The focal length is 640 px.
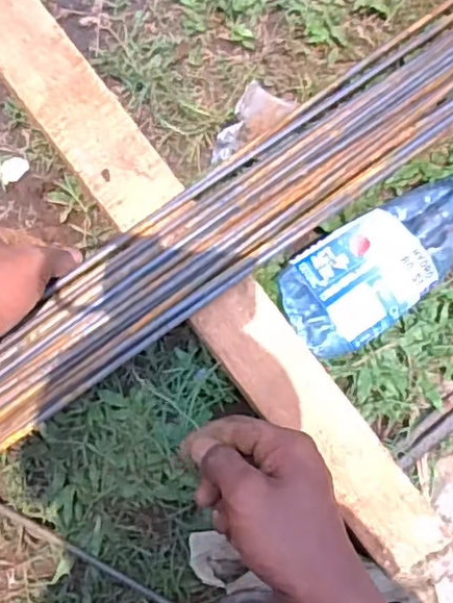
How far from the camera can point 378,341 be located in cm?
48.5

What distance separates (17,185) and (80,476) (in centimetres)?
21.6

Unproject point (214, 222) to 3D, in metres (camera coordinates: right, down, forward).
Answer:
(-0.008, -0.053, 0.432)

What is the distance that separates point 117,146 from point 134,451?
21.7 centimetres

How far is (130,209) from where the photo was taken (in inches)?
17.56

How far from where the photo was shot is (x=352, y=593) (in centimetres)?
34.4

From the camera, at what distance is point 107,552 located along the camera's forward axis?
1.479 feet

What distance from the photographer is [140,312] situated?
1.377 feet

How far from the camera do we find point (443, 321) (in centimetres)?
49.5

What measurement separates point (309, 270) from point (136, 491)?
202mm

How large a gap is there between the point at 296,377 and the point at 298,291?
64 millimetres

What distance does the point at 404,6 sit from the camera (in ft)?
1.68

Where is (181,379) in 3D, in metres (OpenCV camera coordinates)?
(-0.032, 0.057, 0.467)

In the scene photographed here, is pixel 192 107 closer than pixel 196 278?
No

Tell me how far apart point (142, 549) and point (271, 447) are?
146 mm

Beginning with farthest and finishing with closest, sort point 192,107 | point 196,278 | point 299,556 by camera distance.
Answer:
1. point 192,107
2. point 196,278
3. point 299,556

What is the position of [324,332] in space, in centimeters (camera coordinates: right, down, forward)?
(7.0, 2.2, 45.5)

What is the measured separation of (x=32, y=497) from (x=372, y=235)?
306 mm

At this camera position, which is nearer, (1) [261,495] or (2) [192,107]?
(1) [261,495]

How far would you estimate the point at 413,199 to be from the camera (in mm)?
478

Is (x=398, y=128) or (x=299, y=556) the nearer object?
(x=299, y=556)

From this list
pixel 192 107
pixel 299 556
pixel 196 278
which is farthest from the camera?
pixel 192 107

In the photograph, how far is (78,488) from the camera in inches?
17.93
